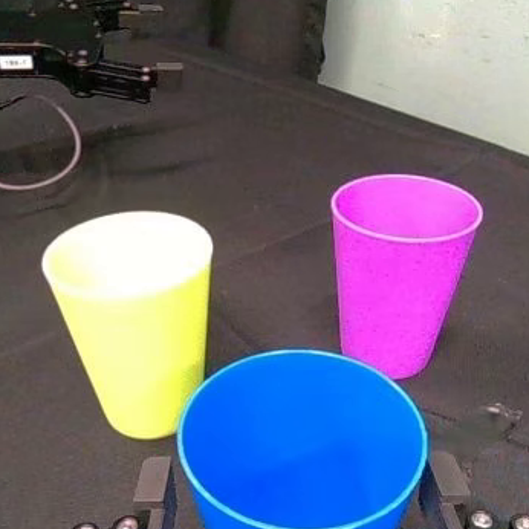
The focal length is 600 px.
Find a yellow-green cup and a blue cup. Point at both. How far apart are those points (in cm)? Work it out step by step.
Yellow-green cup: pixel (126, 275), depth ≈ 25.5 cm
Blue cup: pixel (303, 445), depth ≈ 19.5 cm
Gap in the image plane ≈ 9.2 cm
Depth gap = 25.5 − 19.5 = 6.0 cm
Straight-line distance = √(gap in the image plane² + depth gap²) = √(9.2² + 6.0²) = 11.0 cm
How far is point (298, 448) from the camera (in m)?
0.195
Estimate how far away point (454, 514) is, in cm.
15.8
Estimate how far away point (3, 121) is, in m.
0.592
